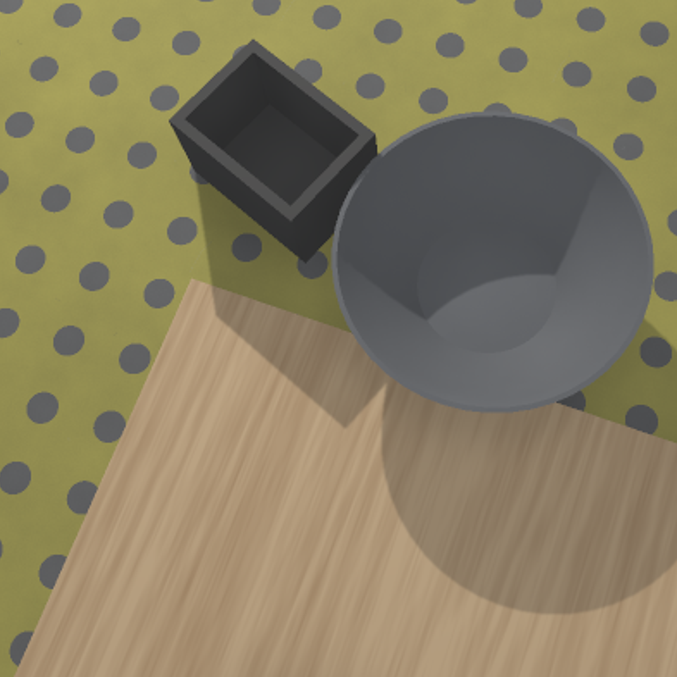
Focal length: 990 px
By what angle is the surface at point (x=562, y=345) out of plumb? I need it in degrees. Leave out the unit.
42
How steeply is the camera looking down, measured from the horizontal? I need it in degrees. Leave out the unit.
73
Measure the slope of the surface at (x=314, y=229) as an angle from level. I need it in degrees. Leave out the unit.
90
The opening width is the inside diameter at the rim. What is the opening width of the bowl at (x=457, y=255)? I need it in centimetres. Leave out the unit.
14
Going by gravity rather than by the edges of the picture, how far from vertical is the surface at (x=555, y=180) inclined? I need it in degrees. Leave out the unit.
40
